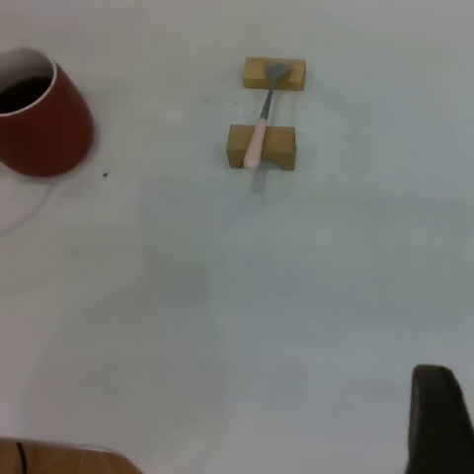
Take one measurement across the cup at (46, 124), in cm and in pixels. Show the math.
Real size: about 10.4 cm
Edges: (46, 56), (46, 176)
Size in pixels = 176 - 56 = 120 px
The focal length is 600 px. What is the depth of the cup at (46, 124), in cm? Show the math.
Depth = focal length * real size / size in pixels = 600 * 10.4 / 120 = 52.0 cm
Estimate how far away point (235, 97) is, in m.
0.607
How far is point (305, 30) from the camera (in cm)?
65.2
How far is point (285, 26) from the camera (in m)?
0.654
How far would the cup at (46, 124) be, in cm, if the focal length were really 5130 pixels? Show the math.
Depth = focal length * real size / size in pixels = 5130 * 10.4 / 120 = 444.6 cm
